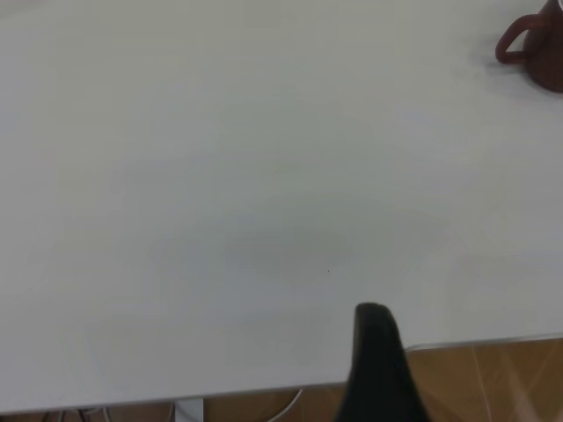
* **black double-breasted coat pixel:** Not in the image.
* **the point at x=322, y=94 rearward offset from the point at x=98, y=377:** 5 inches.
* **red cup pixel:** x=537, y=54
